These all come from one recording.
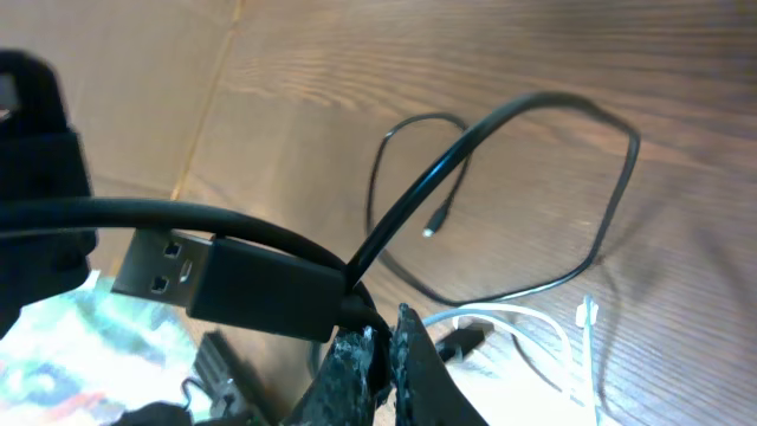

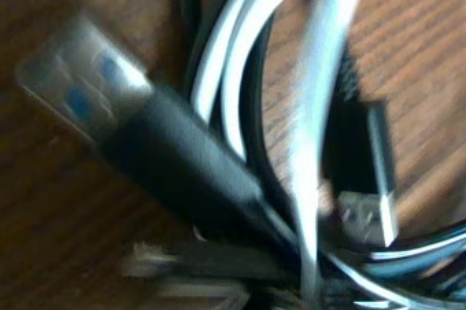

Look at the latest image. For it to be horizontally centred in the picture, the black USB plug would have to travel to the left.
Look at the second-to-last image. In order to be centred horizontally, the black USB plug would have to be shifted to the right.
